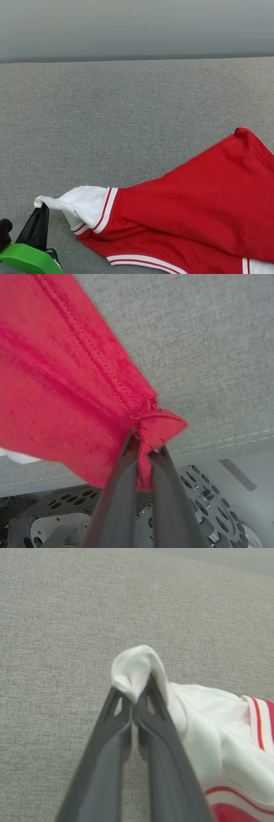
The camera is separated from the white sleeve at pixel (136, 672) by 8 cm.
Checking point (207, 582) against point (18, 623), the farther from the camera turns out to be point (207, 582).
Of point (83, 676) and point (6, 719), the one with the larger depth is point (83, 676).
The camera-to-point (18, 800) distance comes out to 15 cm.
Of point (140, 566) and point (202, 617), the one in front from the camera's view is point (202, 617).
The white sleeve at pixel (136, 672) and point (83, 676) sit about 12 cm from each other.
